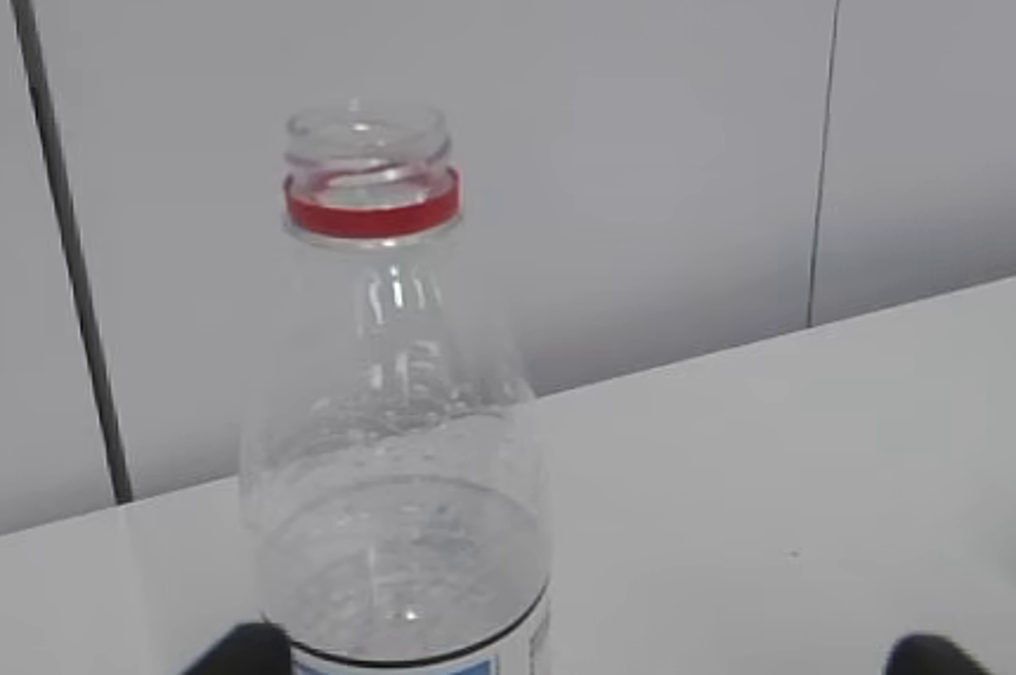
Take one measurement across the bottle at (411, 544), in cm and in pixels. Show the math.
Real size ≈ 6.0 cm
Edges: (253, 563), (546, 529)
Size in pixels = √((546 - 253)² + (563 - 529)²) = 295 px
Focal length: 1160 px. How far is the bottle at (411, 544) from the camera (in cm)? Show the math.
Depth = focal length · real size / size in pixels = 1160 · 6.0 / 295 = 23.6 cm
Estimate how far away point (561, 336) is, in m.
0.603
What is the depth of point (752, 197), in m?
0.630
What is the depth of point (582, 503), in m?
0.503
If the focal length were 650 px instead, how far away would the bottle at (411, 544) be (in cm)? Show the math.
Depth = focal length · real size / size in pixels = 650 · 6.0 / 295 = 13.2 cm
